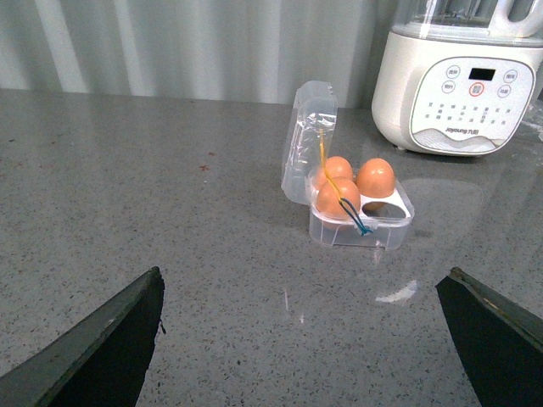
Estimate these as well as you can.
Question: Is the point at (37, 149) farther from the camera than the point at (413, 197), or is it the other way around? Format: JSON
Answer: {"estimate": "point at (37, 149)"}

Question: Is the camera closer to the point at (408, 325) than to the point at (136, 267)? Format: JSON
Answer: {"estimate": true}

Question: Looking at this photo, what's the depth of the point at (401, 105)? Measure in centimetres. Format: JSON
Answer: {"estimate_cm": 49.5}

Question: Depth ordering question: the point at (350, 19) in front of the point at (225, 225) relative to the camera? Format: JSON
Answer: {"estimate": false}

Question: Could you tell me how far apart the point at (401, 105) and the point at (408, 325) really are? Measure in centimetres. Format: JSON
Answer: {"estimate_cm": 35.1}

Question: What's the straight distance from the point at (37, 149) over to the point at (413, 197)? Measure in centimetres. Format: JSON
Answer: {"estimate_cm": 52.8}

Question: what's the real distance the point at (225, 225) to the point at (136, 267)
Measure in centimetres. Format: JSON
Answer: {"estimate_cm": 9.7}

